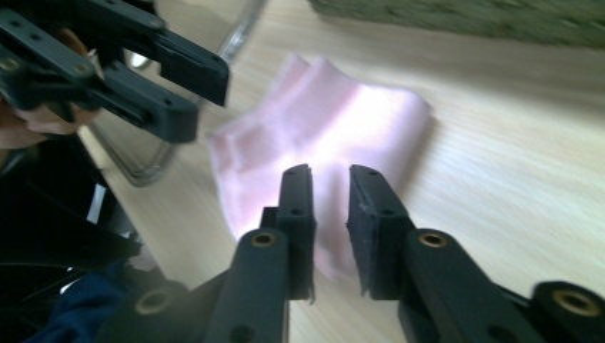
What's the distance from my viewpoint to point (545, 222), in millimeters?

104 millimeters.

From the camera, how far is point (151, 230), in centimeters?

23 centimeters.

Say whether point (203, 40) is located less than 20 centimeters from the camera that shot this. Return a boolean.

False

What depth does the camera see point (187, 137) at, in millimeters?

138 millimeters.

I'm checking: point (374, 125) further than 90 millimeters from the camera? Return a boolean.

True

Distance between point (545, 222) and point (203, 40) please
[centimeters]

28 centimeters.

